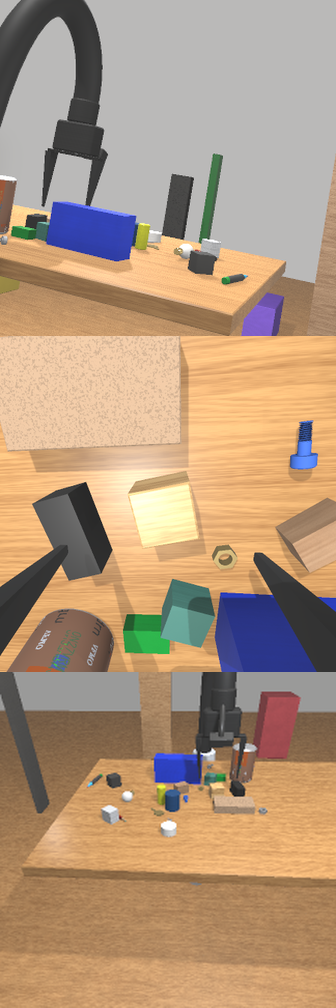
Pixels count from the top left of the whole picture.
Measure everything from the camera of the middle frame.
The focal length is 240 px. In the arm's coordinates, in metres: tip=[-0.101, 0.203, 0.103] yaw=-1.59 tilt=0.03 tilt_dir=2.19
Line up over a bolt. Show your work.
Bolt: pixel (305, 448)
Spot straight below the gripper: (161, 540)
Gap right in the image ≈ 0.088 m
Gap up in the image ≈ 0.057 m
Image right, in the arm's axes = (cos(yaw), sin(yaw)) = (cos(-1.59), sin(-1.59)) = (-0.019, -1.000)
Image up, in the arm's axes = (-sin(yaw), cos(yaw)) = (1.000, -0.019)
Move = gap right × image right + gap up × image up = 0.088 × (-0.019, -1.000) + 0.057 × (1.000, -0.019) = (0.055, -0.089) m
Goal = tip + move = (-0.101, 0.203) + (0.055, -0.089) = (-0.046, 0.114) m
Length of the move = √(0.055² + (-0.089)²) = 0.105 m
Lined up before the move (within 0.02 m)? 0.105 ≥ 0.02, so no
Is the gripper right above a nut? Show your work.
Nut: pixel (227, 561)
Spot straight below the gripper: (161, 540)
Gap right in the image ≈ 0.053 m
Gap up in the image ≈ -0.032 m
Image right, in the arm's axes = (cos(yaw), sin(yaw)) = (cos(-1.59), sin(-1.59)) = (-0.019, -1.000)
Image up, in the arm's axes = (-sin(yaw), cos(yaw)) = (1.000, -0.019)
Move = gap right × image right + gap up × image up = 0.053 × (-0.019, -1.000) + (-0.032) × (1.000, -0.019) = (-0.033, -0.052) m
Goal = tip + move = (-0.101, 0.203) + (-0.033, -0.052) = (-0.134, 0.151) m
Length of the move = √((-0.033)² + (-0.052)²) = 0.062 m
Lined up (within 0.02 m)? 0.062 ≥ 0.02, so no
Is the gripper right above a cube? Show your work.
Cube: pixel (163, 510)
Spot straight below the gripper: (161, 540)
Gap right in the image ≈ 0.002 m
Gap up in the image ≈ 0.020 m
Image right, in the arm's axes = (cos(yaw), sin(yaw)) = (cos(-1.59), sin(-1.59)) = (-0.019, -1.000)
Image up, in the arm's axes = (-sin(yaw), cos(yaw)) = (1.000, -0.019)
Move = gap right × image right + gap up × image up = 0.002 × (-0.019, -1.000) + 0.020 × (1.000, -0.019) = (0.020, -0.002) m
Goal = tip + move = (-0.101, 0.203) + (0.020, -0.002) = (-0.081, 0.201) m
Length of the move = √(0.020² + (-0.002)²) = 0.02010 m
Lined up (within 0.02 m)? 0.02010 ≥ 0.02, so no
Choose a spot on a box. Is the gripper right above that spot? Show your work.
Box: pixel (85, 390)
Spot straight below the gripper: (161, 540)
Gap right in the image ≈ -0.046 m
Gap up in the image ≈ 0.085 m
Image right, in the arm's axes = (cos(yaw), sin(yaw)) = (cos(-1.59), sin(-1.59)) = (-0.019, -1.000)
Image up, in the arm's axes = (-sin(yaw), cos(yaw)) = (1.000, -0.019)
Move = gap right × image right + gap up × image up = -0.046 × (-0.019, -1.000) + 0.085 × (1.000, -0.019) = (0.086, 0.044) m
Goal = tip + move = (-0.101, 0.203) + (0.086, 0.044) = (-0.015, 0.247) m
Length of the move = √(0.086² + 0.044²) = 0.097 m
Lined up (within 0.02 m)? 0.097 ≥ 0.02, so no
